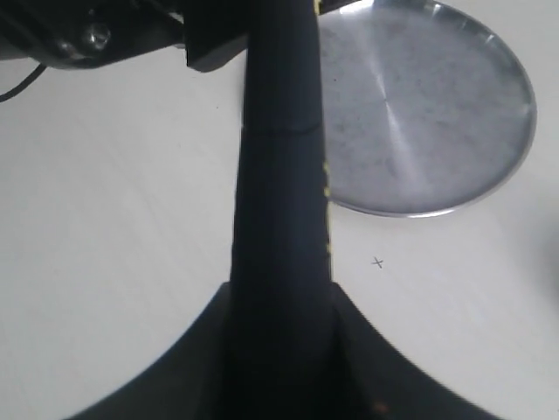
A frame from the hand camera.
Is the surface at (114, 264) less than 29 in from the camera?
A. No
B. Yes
B.

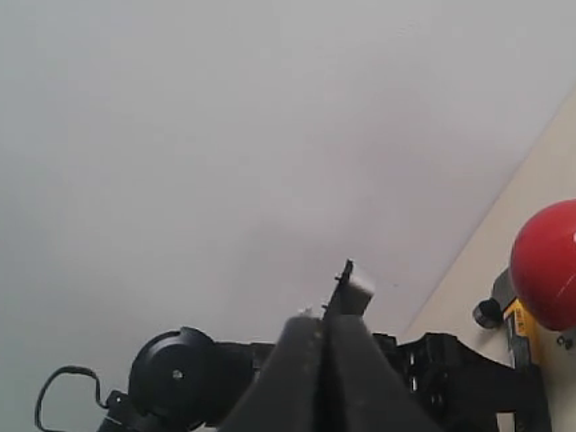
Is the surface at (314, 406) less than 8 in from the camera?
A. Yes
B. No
A.

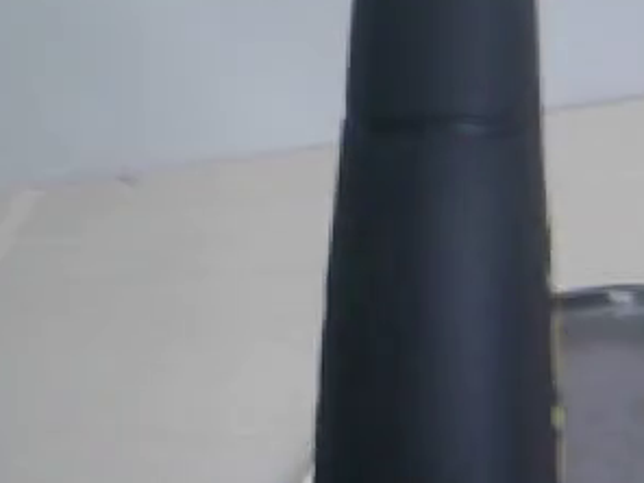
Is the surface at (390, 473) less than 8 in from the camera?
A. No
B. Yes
B.

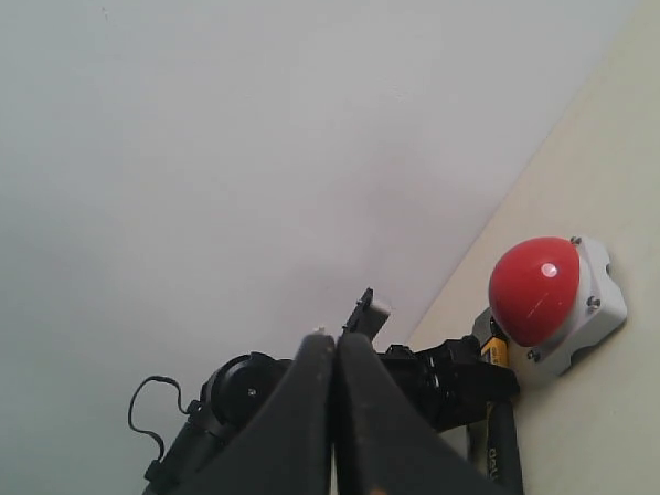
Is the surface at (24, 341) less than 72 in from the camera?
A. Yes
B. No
A.

